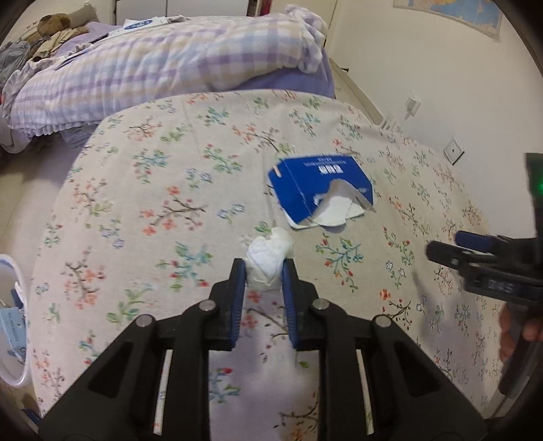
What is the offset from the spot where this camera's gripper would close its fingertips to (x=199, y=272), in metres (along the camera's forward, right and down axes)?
(0.016, -0.047, 0.009)

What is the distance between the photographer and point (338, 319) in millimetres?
65

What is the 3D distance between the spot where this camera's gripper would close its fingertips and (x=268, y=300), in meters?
0.03

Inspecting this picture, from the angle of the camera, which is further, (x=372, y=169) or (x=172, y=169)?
(x=372, y=169)

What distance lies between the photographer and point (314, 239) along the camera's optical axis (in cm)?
17.8

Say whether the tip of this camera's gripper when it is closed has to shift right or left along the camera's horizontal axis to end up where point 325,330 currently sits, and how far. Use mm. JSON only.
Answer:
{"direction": "right", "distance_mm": 22}

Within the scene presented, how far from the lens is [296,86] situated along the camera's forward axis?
336 mm

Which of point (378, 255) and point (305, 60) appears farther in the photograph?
point (305, 60)

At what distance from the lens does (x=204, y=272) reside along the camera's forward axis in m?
0.15

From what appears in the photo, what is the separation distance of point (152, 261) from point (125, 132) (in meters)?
0.20

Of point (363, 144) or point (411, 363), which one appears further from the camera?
point (363, 144)

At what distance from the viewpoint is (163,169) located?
196 millimetres

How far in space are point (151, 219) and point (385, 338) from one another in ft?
0.59

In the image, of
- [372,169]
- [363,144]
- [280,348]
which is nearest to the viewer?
[280,348]

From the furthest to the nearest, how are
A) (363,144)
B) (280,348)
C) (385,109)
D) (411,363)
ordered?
(385,109)
(363,144)
(280,348)
(411,363)

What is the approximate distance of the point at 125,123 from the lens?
23.8 cm

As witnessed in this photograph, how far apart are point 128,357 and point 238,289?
57mm

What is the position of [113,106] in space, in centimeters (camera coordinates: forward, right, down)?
(32.3, -32.5, -23.3)

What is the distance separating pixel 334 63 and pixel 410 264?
2581mm

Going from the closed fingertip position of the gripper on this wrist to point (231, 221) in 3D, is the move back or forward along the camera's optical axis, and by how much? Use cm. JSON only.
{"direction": "forward", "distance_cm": 4.5}

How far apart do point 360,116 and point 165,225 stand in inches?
13.87

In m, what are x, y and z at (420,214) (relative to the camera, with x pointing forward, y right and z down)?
(0.228, 0.216, 0.001)

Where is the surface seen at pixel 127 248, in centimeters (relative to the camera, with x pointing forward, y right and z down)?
(14.4, -11.2, 2.9)

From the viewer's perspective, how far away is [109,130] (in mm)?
233

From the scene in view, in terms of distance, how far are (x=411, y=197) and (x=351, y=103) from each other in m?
1.40

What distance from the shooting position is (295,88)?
33.9 centimetres

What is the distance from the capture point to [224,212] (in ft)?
0.59
